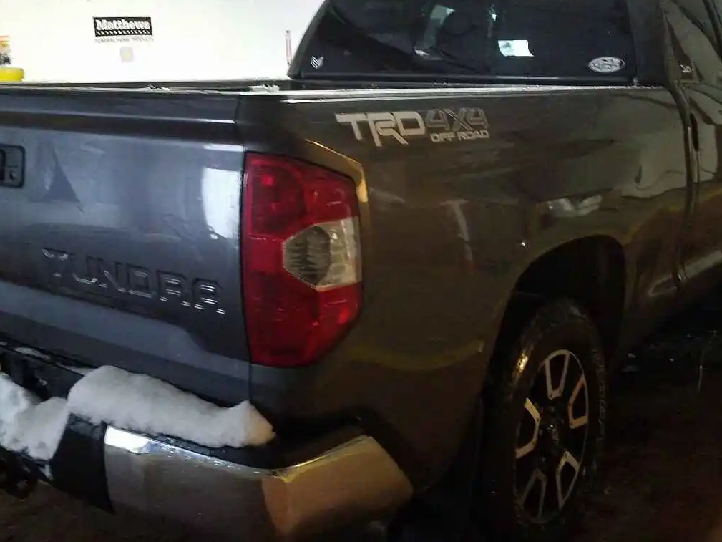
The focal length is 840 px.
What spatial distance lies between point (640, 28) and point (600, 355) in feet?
3.82

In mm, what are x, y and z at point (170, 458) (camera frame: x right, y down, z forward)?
(-348, 342, 1534)

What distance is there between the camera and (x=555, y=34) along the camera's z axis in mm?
3006

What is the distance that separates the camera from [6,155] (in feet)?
6.10

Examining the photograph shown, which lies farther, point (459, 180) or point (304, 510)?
point (459, 180)

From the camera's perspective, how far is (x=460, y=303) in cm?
180

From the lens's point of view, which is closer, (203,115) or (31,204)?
(203,115)

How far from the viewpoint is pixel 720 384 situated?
3793mm

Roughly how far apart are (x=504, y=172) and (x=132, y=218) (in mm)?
826

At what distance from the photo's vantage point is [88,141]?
170 centimetres

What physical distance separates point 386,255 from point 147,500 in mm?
644

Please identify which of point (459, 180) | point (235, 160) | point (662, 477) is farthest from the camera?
point (662, 477)

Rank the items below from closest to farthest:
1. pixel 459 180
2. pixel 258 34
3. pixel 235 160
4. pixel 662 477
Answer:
1. pixel 235 160
2. pixel 459 180
3. pixel 662 477
4. pixel 258 34

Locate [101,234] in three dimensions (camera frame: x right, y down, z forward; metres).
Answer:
(-0.54, -0.08, 1.71)

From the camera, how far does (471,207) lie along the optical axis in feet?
5.91

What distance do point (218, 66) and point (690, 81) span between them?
5.02m

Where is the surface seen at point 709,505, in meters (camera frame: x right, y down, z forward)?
(1.10, 0.74, 2.78)

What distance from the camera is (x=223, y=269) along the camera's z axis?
1.52 metres

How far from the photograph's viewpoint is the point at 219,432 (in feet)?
4.96

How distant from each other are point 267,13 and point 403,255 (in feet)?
21.8

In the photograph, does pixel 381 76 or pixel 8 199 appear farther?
pixel 381 76

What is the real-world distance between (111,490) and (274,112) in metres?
0.80

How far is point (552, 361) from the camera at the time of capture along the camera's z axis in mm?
2280
